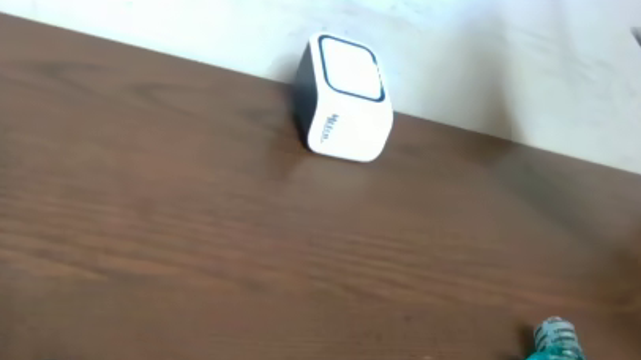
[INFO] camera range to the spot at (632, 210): 77.6 cm
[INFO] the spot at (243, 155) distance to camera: 48.3 cm
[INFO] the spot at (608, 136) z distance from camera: 86.1 cm
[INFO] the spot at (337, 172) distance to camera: 52.6 cm
